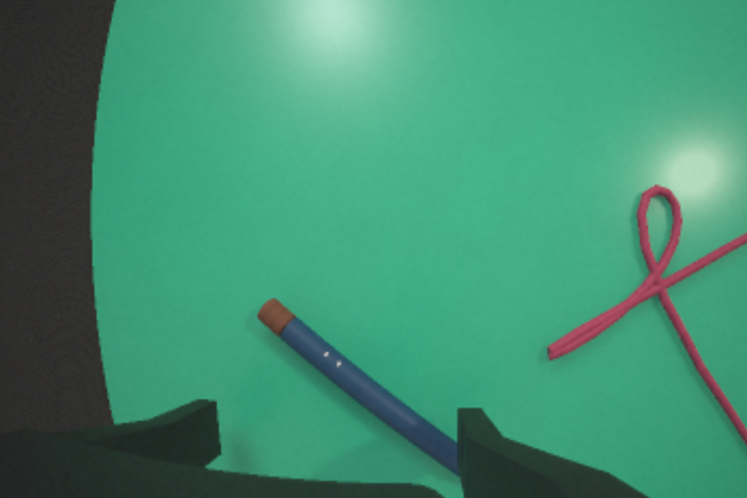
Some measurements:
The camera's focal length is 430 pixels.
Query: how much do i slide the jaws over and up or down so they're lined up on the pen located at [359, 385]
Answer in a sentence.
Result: To aim the arm at the pen located at [359, 385], jog it 0.9 centimeters to the right and 1.7 centimeters up.
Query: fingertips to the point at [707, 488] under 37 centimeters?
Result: Yes
